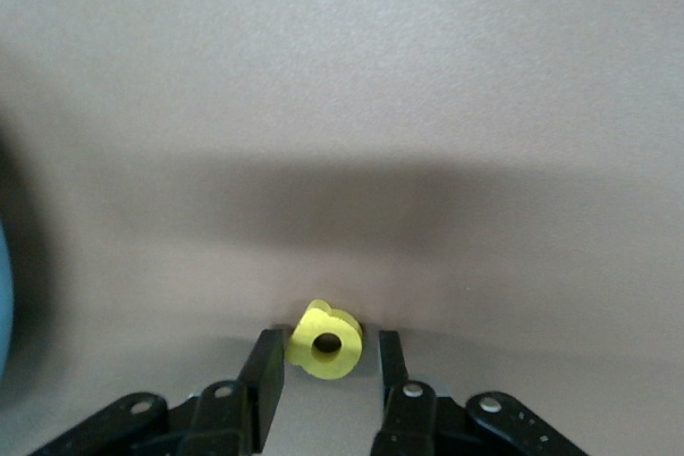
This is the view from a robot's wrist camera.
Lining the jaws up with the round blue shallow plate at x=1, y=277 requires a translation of 9.7 cm to the left and 3.8 cm up.
